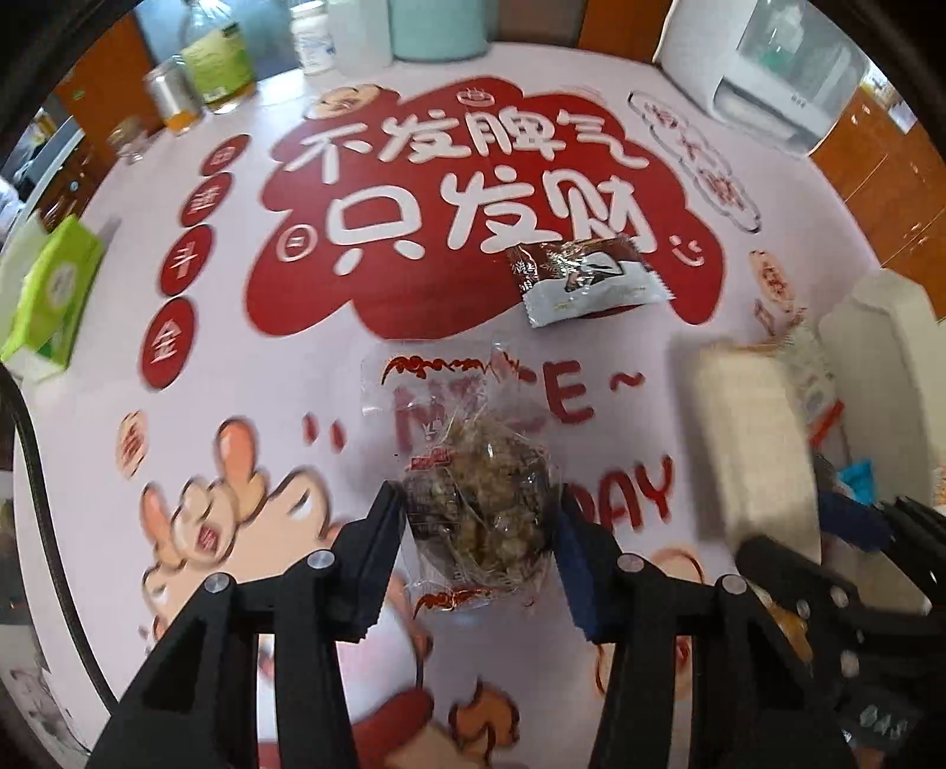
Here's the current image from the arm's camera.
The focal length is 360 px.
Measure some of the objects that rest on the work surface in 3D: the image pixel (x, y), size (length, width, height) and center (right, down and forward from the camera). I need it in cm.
brown and white snack packet: [556, 281], [8.0, 4.9, 1.8], [6.2, -5.9, 17.8] cm

